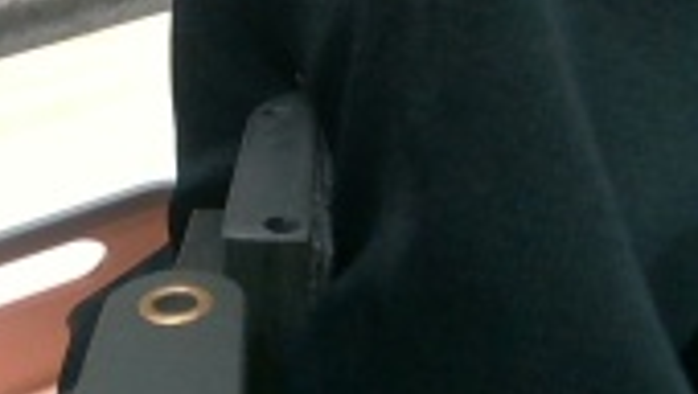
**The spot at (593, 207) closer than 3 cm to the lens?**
no

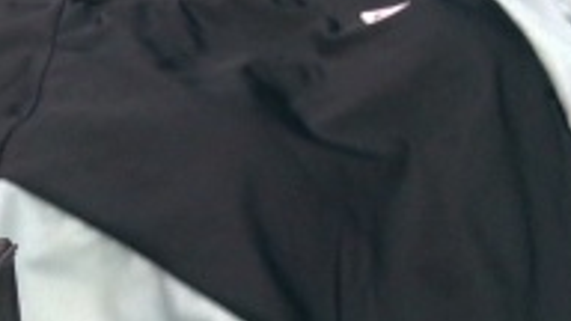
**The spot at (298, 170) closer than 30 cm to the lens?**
yes

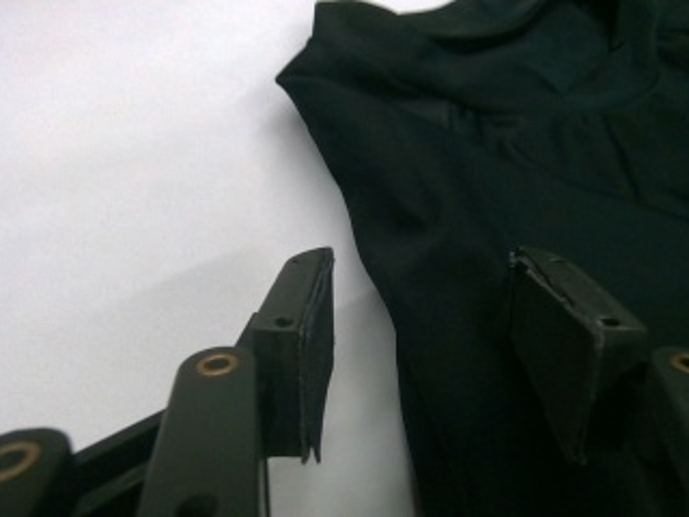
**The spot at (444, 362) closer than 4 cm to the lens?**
no

